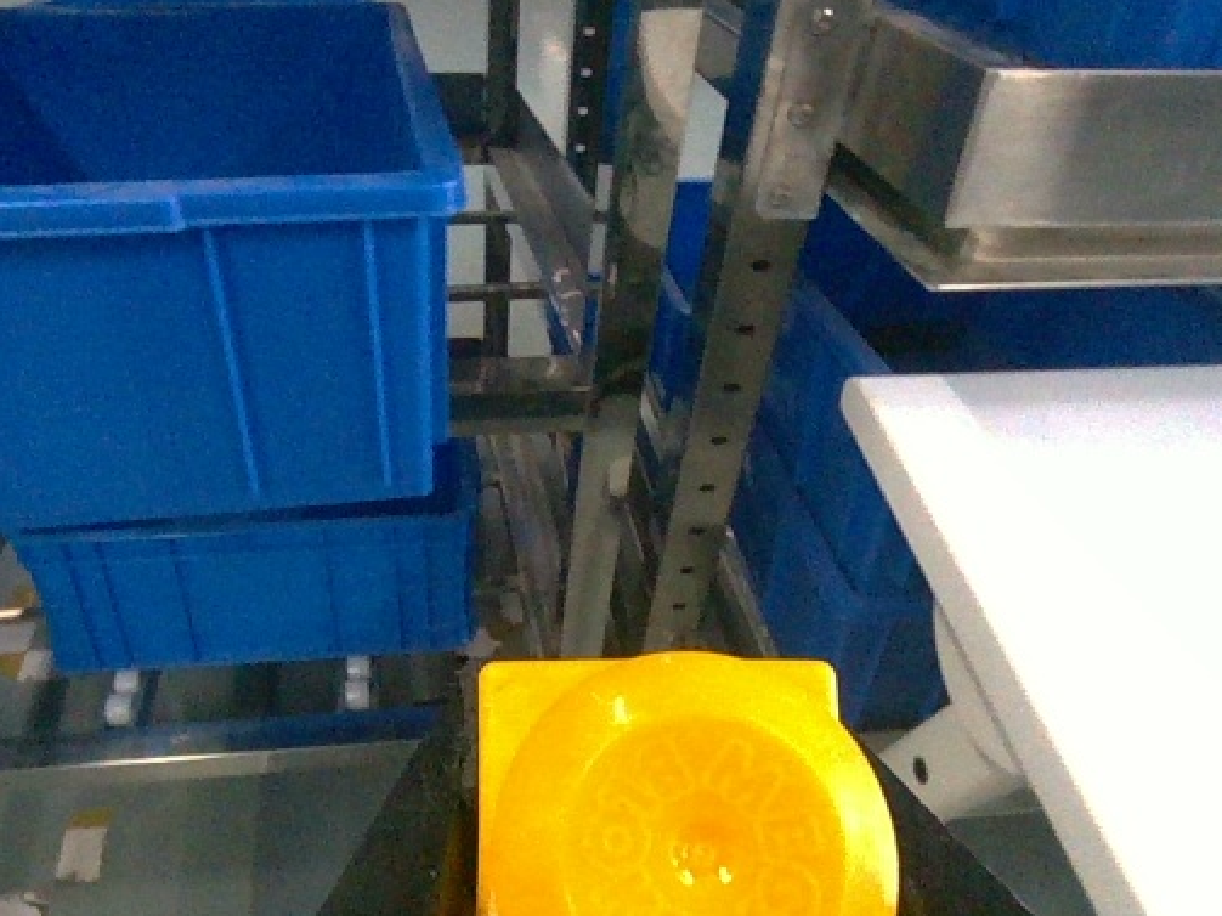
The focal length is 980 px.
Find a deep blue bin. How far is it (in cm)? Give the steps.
Location: (370, 579)
Edge pixels: (53, 630), (471, 542)
Span in the image = √((471 - 53)² + (630 - 542)²) = 427 px
True span ≈ 40.9 cm
Depth = focal length × true span / span in the image = 980 × 40.9 / 427 = 93.9 cm
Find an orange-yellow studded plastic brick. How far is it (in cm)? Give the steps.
Location: (691, 854)
Edge pixels: (479, 866), (895, 866)
Span in the image = 895 - 479 = 416 px
True span ≈ 2.9 cm
Depth = focal length × true span / span in the image = 980 × 2.9 / 416 = 6.8 cm
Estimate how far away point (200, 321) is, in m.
0.433
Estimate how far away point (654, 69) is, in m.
0.513
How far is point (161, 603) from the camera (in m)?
0.934
